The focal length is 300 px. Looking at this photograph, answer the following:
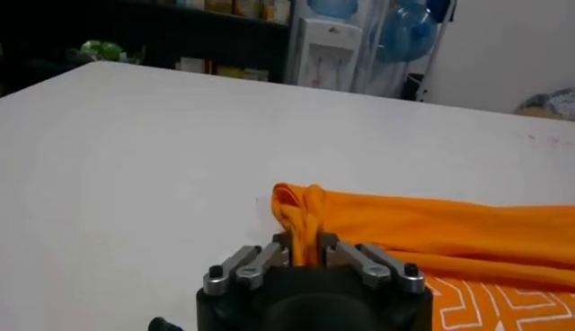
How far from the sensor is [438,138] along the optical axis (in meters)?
0.488

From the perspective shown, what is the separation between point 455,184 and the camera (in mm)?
351

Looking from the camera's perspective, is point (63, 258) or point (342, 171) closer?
point (63, 258)

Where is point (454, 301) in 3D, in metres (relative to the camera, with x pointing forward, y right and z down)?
(0.228, 0.128, 0.104)

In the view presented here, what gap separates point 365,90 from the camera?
2.015m

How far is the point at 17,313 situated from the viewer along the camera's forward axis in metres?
0.153

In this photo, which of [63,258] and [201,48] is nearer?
[63,258]

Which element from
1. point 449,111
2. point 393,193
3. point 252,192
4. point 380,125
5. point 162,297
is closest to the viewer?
point 162,297

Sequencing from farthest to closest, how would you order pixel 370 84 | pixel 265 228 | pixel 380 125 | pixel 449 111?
1. pixel 370 84
2. pixel 449 111
3. pixel 380 125
4. pixel 265 228

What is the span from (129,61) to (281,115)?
1.581 metres

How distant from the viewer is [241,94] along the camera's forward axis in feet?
1.735

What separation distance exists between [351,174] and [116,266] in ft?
0.791

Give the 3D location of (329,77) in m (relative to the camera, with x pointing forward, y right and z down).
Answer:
(1.604, 0.213, -0.491)

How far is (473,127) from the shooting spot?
0.571m

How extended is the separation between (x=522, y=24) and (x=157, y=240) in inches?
98.20

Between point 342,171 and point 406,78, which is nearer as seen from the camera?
point 342,171

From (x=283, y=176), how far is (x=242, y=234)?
9.6 centimetres

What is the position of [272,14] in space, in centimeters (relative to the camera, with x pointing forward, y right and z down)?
(153.1, -9.1, -79.8)

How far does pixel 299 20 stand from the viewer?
1594 mm

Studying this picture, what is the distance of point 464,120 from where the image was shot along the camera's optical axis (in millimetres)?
598

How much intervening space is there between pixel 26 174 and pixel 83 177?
43 millimetres

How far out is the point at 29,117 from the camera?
1.112ft

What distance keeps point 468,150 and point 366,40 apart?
1526 millimetres
